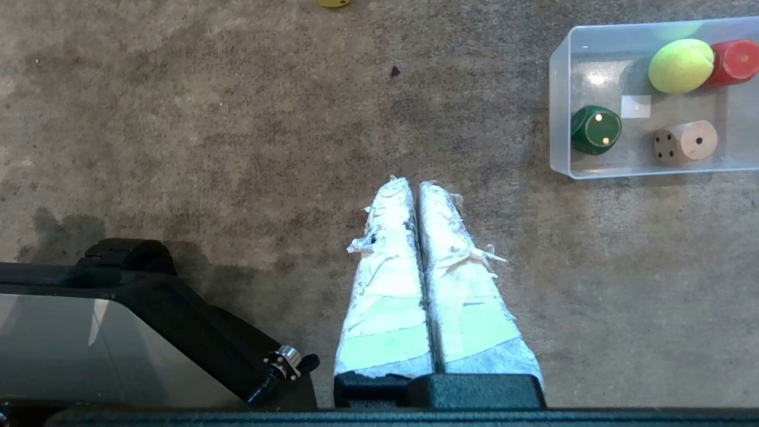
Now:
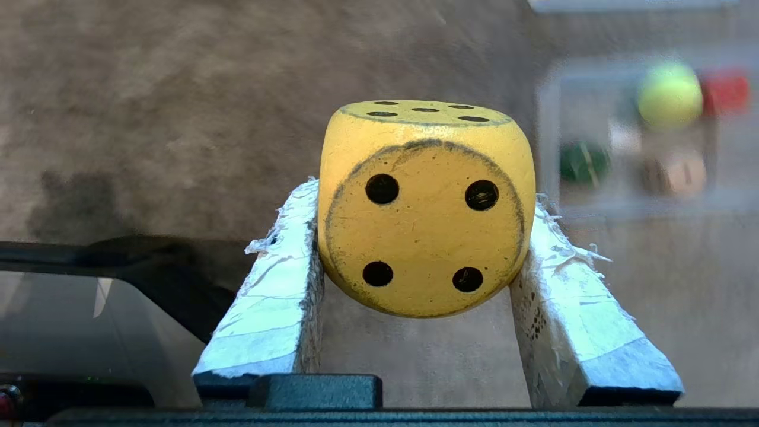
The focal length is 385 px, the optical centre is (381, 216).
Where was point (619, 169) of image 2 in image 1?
[628, 137]
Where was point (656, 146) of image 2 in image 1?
[666, 114]
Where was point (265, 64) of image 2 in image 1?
[277, 21]
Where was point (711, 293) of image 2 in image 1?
[721, 267]
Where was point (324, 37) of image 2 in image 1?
out of view
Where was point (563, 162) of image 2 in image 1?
[573, 128]
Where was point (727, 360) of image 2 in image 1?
[738, 337]
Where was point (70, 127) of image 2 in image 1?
[74, 79]
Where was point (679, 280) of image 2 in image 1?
[689, 253]
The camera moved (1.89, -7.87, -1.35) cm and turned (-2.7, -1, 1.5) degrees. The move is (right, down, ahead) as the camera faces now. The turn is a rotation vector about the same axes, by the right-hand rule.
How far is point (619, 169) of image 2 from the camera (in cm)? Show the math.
In image 1: (628, 137)
Lens distortion: small
Without the rotation = (628, 137) rotated by (2.7, 1, -1.5) degrees = (638, 110)
Parallax in y = 110 - 169 = -59 px
Pixels from centre = 110 - 216 = -106 px
Depth = (focal length * move down - pixels from centre * move ahead) / parallax = (385 * (-7.87) - (-106) * (-1.35)) / (-59) = (-3029.95 - 143.1) / (-59) = -3173.05 / (-59) = 53.8 cm
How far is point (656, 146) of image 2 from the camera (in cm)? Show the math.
In image 1: (666, 114)
Lens distortion: small
Without the rotation = (666, 114) rotated by (2.7, 1, -1.5) degrees = (678, 85)
Parallax in y = 85 - 146 = -61 px
Pixels from centre = 85 - 216 = -131 px
Depth = (focal length * move down - pixels from centre * move ahead) / parallax = (385 * (-7.87) - (-131) * (-1.35)) / (-61) = (-3029.95 - 176.85) / (-61) = -3206.8 / (-61) = 52.6 cm
